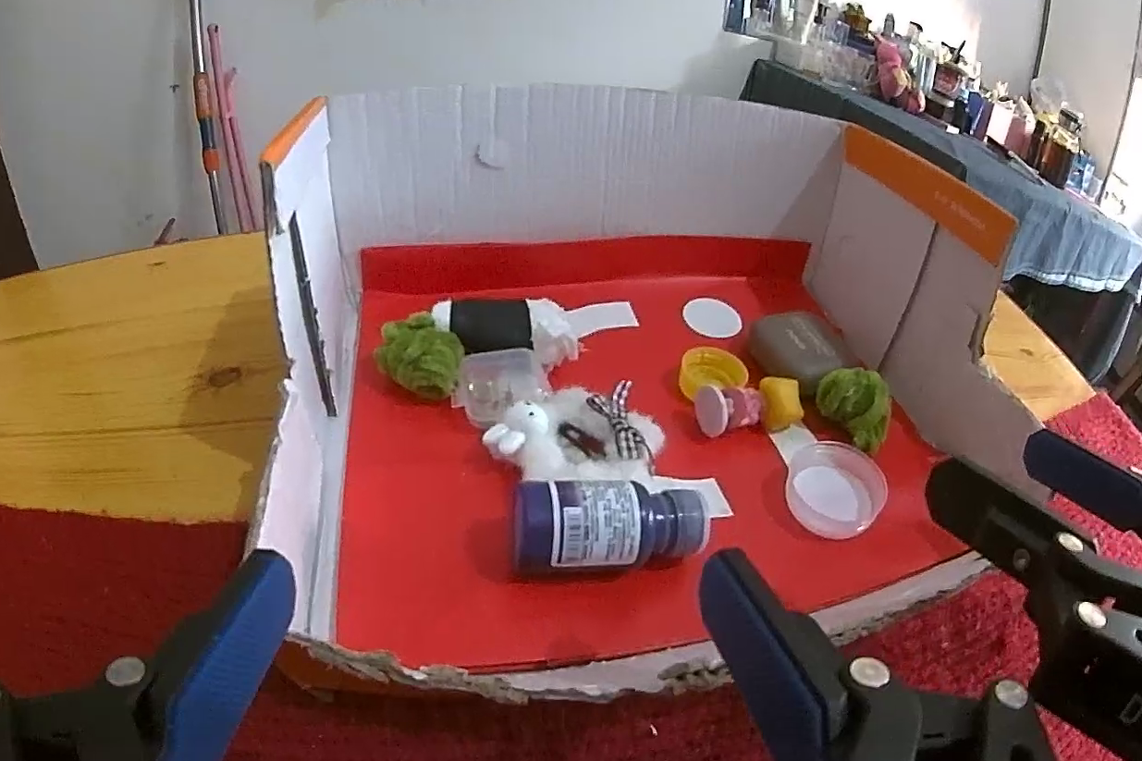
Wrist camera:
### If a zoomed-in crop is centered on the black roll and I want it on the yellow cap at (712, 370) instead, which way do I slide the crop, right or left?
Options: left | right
right

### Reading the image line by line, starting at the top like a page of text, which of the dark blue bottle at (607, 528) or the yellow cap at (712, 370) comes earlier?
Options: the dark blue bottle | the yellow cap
the yellow cap

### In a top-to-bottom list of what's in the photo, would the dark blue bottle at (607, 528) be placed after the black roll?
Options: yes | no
yes

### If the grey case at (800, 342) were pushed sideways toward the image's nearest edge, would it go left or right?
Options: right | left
right

